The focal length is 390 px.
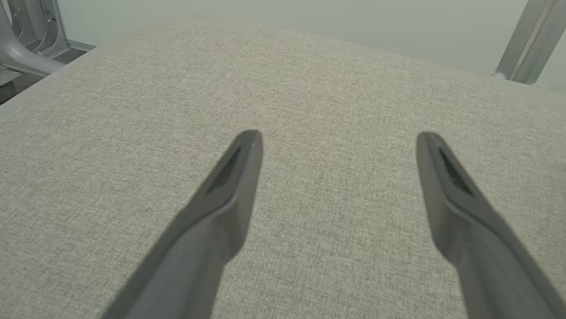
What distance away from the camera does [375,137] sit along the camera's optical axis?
0.291 meters

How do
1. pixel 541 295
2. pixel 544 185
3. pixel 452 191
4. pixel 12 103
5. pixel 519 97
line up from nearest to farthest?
1. pixel 541 295
2. pixel 452 191
3. pixel 544 185
4. pixel 12 103
5. pixel 519 97

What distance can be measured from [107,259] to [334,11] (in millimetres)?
621

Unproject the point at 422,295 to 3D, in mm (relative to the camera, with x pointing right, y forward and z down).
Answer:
(74, 202, 72)

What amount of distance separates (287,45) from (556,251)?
0.308 metres

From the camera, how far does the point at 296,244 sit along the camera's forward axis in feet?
0.729

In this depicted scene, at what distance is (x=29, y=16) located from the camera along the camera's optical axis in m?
0.869

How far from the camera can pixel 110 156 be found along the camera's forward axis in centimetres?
26.9

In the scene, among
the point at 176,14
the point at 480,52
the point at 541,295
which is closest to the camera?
the point at 541,295

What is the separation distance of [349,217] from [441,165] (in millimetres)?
152

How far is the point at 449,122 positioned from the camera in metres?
0.314

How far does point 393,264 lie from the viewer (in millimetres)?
215

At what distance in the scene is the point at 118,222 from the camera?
0.231 metres

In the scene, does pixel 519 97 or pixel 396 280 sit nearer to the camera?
pixel 396 280

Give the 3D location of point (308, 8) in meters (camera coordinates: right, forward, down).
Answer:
(0.049, 0.715, -0.292)

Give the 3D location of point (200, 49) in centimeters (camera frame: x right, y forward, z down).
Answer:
(-8.3, 38.8, -11.2)

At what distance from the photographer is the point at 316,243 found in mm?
223

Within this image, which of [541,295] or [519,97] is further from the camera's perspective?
[519,97]

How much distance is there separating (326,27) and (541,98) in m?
0.446

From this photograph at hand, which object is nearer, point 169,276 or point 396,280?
point 169,276

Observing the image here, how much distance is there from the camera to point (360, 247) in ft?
0.726

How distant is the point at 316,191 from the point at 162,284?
185 mm

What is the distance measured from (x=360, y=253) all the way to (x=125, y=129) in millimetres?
188
